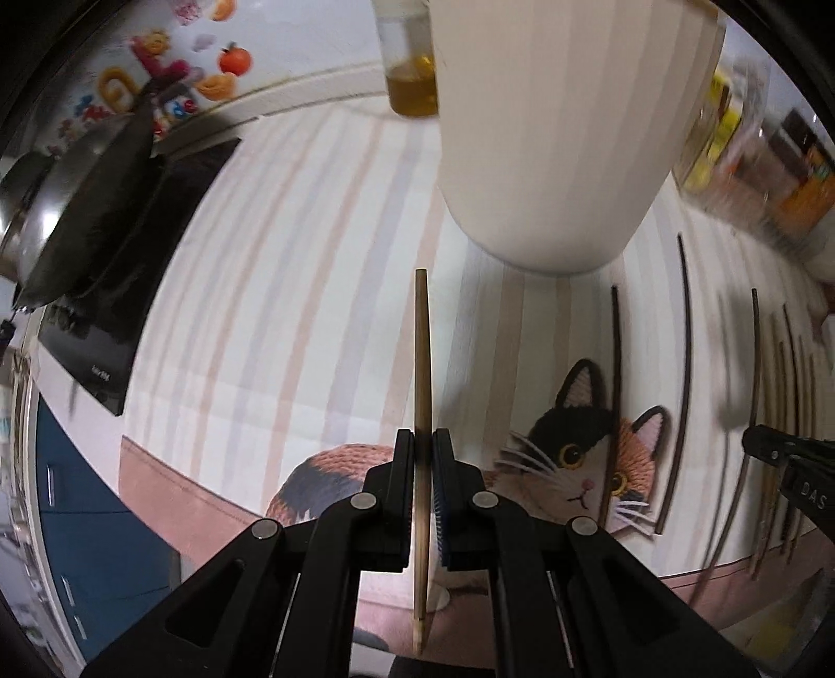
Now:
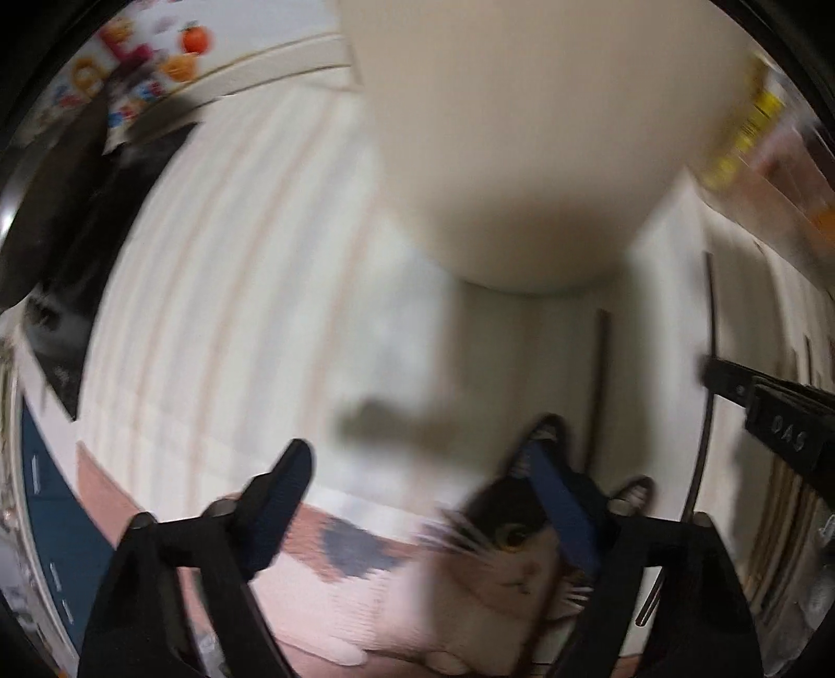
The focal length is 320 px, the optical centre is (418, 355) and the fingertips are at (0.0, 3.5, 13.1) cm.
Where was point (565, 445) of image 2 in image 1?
[598, 383]
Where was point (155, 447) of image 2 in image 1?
[230, 425]
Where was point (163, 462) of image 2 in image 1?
[240, 438]
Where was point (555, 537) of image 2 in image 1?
[604, 451]
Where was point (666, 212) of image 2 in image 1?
[653, 209]
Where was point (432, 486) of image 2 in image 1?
[503, 418]
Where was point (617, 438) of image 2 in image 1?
[633, 378]
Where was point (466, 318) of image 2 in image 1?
[517, 293]
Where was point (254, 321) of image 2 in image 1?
[339, 304]
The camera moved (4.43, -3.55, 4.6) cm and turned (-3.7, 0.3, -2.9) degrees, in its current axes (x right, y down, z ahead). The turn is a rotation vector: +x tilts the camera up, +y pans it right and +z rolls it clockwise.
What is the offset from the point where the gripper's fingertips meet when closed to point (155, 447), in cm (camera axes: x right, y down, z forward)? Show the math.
Same point in image 1: (230, 425)
Lens distortion: too large to triangulate
Depth by eye ~ 16.5 cm
Right of the camera ~ -19.0 cm
Down from the camera ~ 6.6 cm
Offset = (right, down, depth) - fingertips = (-19.0, 6.6, 16.5) - (0.0, 3.5, 13.1) = (-19.0, 3.1, 3.4) cm
Between the fingers? no
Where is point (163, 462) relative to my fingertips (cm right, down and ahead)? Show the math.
Same point in image 1: (240, 438)
Lens distortion: too large to triangulate
Depth by eye ~ 16.2 cm
Right of the camera ~ -18.0 cm
Down from the camera ~ 7.6 cm
Offset = (right, down, depth) - fingertips = (-18.0, 7.6, 16.2) - (0.0, 3.5, 13.1) = (-18.0, 4.1, 3.1) cm
Between the fingers? no
